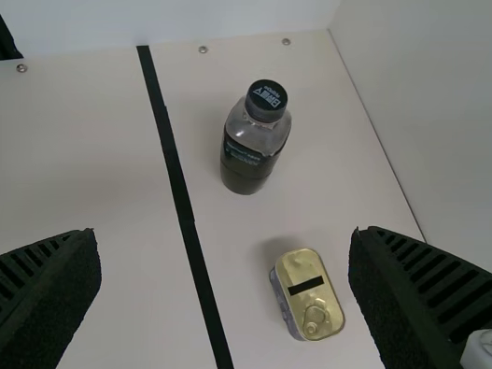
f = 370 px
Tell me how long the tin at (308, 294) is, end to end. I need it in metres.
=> Approximately 0.099 metres
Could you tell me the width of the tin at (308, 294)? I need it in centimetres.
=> Approximately 6.2 centimetres
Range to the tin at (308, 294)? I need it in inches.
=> Approximately 16.0 inches
